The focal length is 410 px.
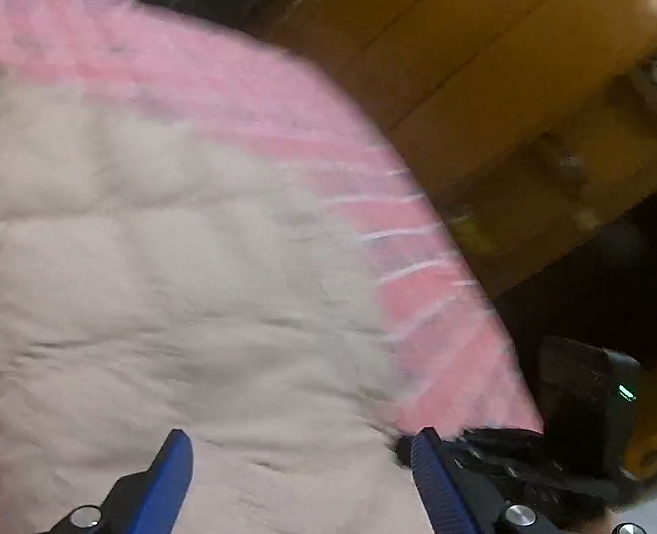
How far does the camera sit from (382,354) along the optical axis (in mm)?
332

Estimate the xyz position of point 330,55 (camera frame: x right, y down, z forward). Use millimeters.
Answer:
(21, -948, 1663)

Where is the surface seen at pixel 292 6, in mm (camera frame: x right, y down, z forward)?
(-153, -1302, 1731)

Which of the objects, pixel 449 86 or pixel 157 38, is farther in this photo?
pixel 449 86

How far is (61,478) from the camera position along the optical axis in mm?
129

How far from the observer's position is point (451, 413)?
364 millimetres

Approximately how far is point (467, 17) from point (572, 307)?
148.7 cm

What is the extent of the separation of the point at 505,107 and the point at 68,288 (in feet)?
4.92

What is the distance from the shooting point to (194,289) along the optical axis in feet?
0.78

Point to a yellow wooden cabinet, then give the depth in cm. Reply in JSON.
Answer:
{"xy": [522, 59], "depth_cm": 124.0}

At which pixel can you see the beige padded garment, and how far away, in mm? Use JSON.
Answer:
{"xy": [169, 300], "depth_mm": 221}

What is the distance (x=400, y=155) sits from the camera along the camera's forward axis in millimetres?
1571

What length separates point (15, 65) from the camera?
0.23 meters

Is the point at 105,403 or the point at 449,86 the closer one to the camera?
the point at 105,403

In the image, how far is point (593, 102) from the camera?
4.036ft

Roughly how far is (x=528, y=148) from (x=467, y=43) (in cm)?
46.3

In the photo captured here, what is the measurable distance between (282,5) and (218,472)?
213.6 cm

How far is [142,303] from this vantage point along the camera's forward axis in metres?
0.21

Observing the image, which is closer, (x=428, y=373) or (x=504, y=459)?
(x=504, y=459)
